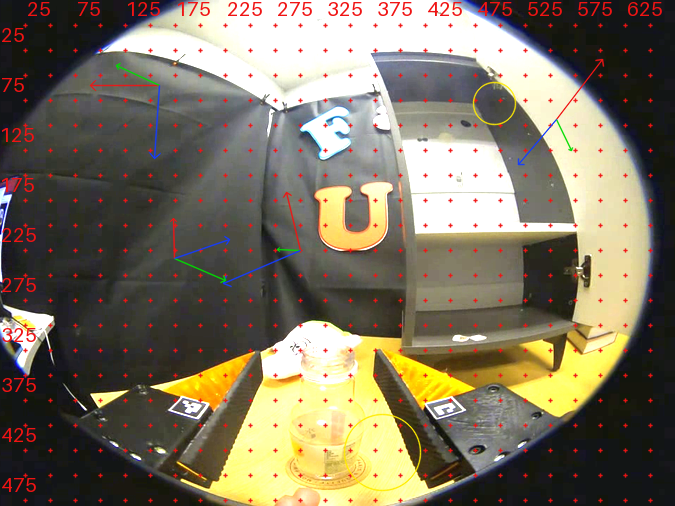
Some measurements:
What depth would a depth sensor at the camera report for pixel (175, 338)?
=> 0.666 m
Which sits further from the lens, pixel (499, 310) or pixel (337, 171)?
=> pixel (337, 171)
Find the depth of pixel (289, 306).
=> 0.971 m
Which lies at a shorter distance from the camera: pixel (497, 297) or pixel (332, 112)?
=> pixel (497, 297)
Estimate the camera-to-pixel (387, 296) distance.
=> 0.817 m
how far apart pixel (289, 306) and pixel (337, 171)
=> 0.742 m
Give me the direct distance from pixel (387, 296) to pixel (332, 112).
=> 1.131 m
